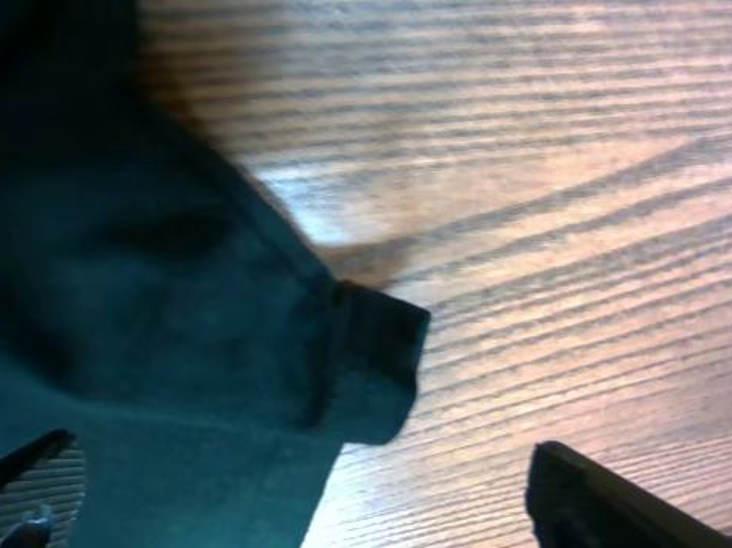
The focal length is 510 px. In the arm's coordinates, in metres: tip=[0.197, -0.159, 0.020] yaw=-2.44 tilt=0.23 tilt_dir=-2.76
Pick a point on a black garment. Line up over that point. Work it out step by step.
Black garment: at (66, 285)
Where the gripper would land: (281, 375)
Offset right in the picture: about -0.042 m
Offset up in the picture: about 0.025 m
Picture right, in the arm's axes = (cos(yaw), sin(yaw)) = (cos(-2.44), sin(-2.44)) = (-0.764, -0.645)
Picture up, in the arm's axes = (-sin(yaw), cos(yaw)) = (0.645, -0.764)
Move = offset right * picture right + offset up * picture up = -0.042 * (-0.764, -0.645) + 0.025 * (0.645, -0.764) = (0.048, 0.008) m
Goal = tip + move = (0.197, -0.159) + (0.048, 0.008) = (0.245, -0.151) m
Distance to move = sqrt(0.048^2 + 0.008^2) = 0.049 m
Lined up already (within 0.02 m)? 0.049 >= 0.02, so no
